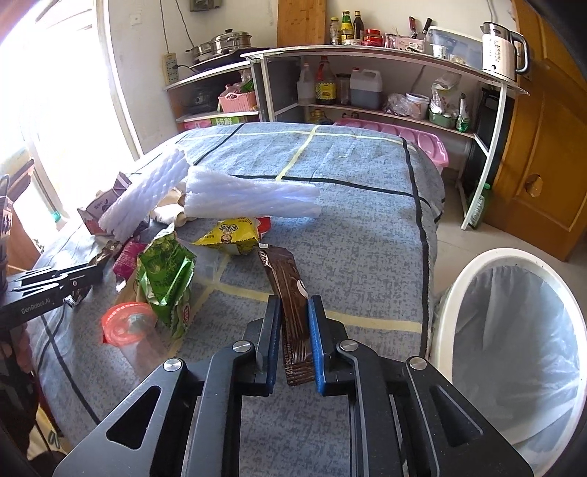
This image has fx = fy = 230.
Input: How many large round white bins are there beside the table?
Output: Just one.
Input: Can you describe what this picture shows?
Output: A black gripper reaches over a table covered with a grey-blue cloth, with wrappers and other litter on it, a white bin to the right and shelves of kitchen items behind.
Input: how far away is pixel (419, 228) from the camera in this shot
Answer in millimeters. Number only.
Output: 183
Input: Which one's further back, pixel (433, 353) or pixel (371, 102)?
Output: pixel (371, 102)
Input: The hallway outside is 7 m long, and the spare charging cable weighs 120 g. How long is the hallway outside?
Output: The hallway outside is 7 m long.
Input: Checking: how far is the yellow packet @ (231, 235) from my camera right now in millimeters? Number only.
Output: 165
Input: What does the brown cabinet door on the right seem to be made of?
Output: It seems to be made of wood.
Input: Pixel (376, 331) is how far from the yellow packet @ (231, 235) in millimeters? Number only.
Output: 121
